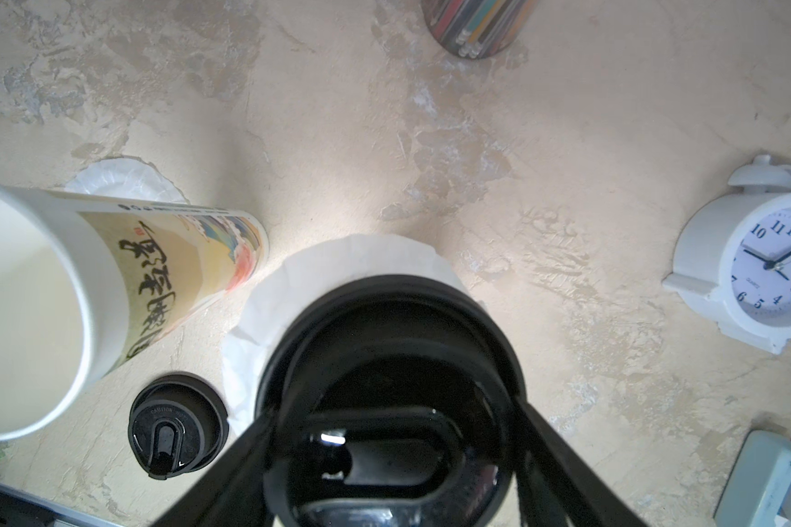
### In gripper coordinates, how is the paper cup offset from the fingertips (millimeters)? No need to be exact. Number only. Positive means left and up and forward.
[111, 33, 31]

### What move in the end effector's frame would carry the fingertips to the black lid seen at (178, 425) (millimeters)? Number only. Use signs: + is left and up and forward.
[201, -167, 118]

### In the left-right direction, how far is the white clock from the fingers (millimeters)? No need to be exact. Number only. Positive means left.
-285

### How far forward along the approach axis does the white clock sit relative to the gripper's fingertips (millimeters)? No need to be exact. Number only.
158

